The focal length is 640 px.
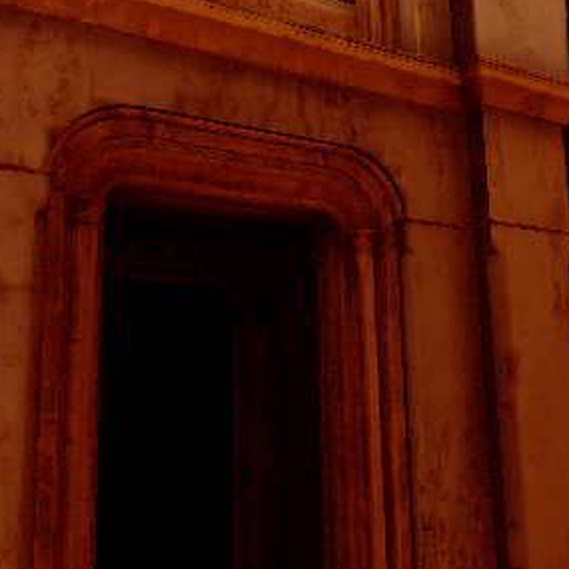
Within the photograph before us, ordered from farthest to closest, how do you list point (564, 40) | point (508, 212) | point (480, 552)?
point (564, 40) > point (508, 212) > point (480, 552)

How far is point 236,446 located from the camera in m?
5.56

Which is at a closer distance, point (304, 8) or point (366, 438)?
point (366, 438)

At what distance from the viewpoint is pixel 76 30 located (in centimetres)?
308

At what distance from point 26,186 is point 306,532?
327cm

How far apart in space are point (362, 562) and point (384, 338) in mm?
1225

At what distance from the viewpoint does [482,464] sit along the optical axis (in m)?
3.47

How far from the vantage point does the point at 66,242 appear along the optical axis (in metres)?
3.00

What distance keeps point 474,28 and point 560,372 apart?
6.95 ft

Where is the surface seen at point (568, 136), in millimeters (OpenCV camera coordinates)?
(2346, -1203, 5059)

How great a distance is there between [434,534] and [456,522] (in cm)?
16

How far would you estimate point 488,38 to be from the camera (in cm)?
382

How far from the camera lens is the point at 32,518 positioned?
2.66m

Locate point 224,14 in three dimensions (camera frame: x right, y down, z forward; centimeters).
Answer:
(-27, -131, 324)

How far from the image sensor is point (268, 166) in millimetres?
3516

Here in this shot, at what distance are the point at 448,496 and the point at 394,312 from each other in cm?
105

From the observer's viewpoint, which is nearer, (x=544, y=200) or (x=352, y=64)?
(x=352, y=64)

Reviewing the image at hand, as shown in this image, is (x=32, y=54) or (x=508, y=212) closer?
(x=32, y=54)

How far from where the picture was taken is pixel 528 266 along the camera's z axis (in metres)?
3.69

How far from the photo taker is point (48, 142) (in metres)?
2.93

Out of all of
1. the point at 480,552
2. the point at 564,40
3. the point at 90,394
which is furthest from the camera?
the point at 564,40

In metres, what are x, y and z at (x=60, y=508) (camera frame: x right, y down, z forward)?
(-0.94, 0.97, 2.83)

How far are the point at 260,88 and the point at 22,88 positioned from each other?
1115mm
